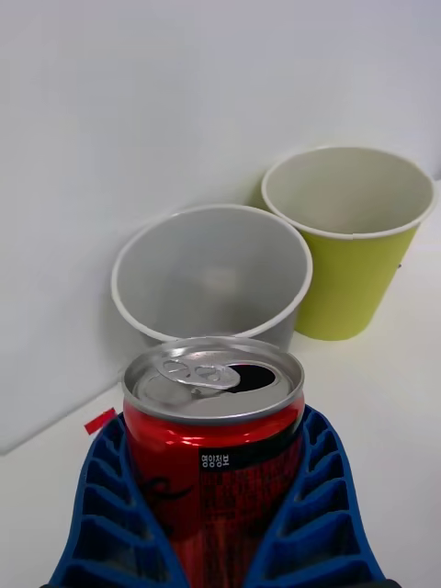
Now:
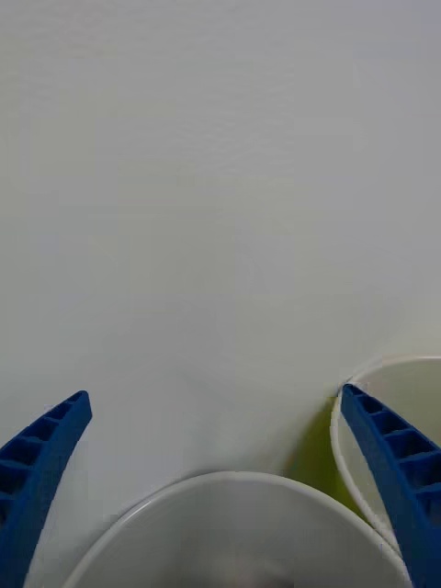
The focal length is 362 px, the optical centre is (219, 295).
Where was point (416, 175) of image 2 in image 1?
[313, 0]
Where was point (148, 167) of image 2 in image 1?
out of view
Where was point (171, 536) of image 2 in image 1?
[172, 246]
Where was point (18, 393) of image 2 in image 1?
[86, 136]
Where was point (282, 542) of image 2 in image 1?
[236, 250]
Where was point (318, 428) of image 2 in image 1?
[258, 194]
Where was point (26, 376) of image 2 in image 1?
[89, 126]
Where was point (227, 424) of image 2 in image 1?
[198, 181]
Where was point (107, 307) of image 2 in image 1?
[125, 88]
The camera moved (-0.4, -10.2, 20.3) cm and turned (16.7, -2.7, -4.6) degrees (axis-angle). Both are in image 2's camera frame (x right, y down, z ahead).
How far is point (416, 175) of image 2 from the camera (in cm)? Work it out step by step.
In image 1: (313, 0)
Lens distortion: small
With the camera's turn undone = (313, 0) rotated by (-16.7, 2.7, 4.6) degrees = (331, 150)
Disparity in x = 331 − 416 = -85 px
Pixels from centre = 331 − 219 = 112 px
Depth = (focal length × move right − pixels from centre × move ahead) / disparity = (362 × (-0.4) − 112 × 20.3) / (-85) = (-144.8 − 2273.6) / (-85) = -2418.4 / (-85) = 28.5 cm
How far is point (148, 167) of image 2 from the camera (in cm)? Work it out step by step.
In image 1: out of view, so can't triangulate
Depth by eye ≈ 17.7 cm
